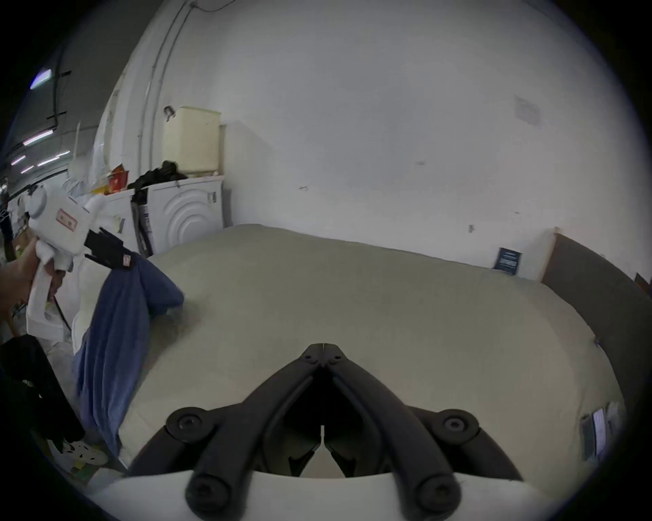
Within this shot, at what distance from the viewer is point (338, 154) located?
962mm

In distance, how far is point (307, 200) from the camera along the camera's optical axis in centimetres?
112.3

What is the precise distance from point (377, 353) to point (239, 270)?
555 mm

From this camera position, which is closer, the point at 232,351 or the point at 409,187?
the point at 232,351

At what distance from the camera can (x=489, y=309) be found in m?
0.479

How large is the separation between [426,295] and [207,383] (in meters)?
0.631

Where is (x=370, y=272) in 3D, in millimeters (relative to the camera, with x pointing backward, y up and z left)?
(-725, -43, -169)

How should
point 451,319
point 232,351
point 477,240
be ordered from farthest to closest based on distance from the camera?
point 477,240
point 451,319
point 232,351

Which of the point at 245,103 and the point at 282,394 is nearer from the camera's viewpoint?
the point at 282,394

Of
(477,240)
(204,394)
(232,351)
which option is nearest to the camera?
(204,394)

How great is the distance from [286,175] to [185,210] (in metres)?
0.672

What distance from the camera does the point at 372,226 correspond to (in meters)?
1.043

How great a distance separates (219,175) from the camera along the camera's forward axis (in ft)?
4.166

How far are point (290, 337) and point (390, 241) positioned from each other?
827 millimetres

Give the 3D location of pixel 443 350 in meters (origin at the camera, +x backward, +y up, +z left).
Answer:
(-0.350, -0.200, -0.262)

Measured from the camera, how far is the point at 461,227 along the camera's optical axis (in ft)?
2.851

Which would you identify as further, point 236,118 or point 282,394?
point 236,118

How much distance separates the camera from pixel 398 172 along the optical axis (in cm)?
89.4

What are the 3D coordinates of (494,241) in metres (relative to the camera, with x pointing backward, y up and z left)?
(-0.814, 0.110, -0.951)

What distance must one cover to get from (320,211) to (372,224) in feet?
1.036

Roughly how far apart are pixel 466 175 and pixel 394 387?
102.5cm

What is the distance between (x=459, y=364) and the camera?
30.8cm

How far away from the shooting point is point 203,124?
0.942m
